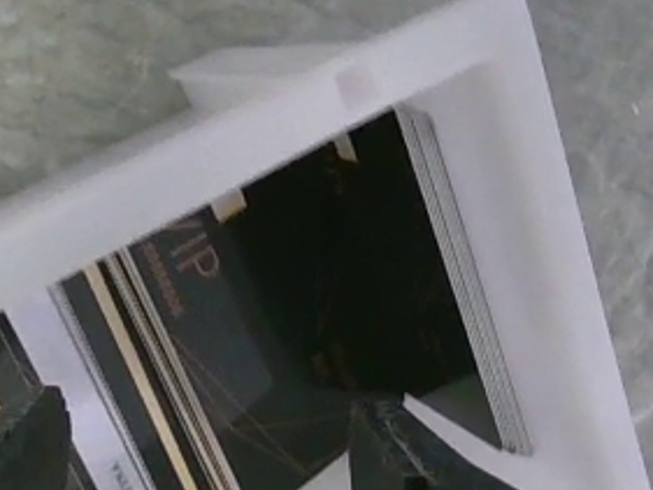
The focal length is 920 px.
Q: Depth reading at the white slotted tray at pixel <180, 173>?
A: ~13.8 centimeters
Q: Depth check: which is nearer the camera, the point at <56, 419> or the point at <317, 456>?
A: The point at <56, 419>
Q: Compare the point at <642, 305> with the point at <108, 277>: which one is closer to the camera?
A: The point at <108, 277>
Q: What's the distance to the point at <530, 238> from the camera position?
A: ~17.3 centimeters
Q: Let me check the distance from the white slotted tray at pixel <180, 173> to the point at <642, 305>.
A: ~20.1 centimeters
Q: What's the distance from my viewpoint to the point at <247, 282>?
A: ~21.0 centimeters
